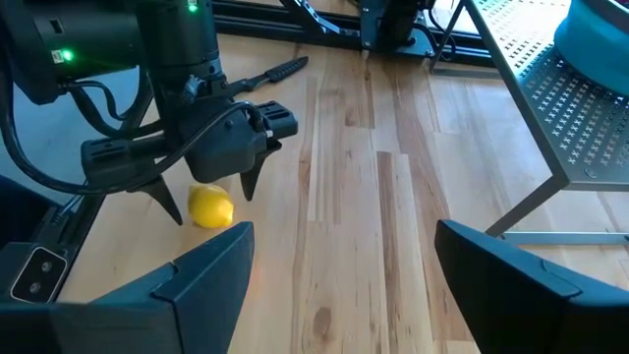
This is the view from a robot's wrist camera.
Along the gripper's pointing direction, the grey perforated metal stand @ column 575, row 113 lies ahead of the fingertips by 22.2 cm.
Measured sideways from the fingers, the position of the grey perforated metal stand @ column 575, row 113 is 24.3 cm to the right.
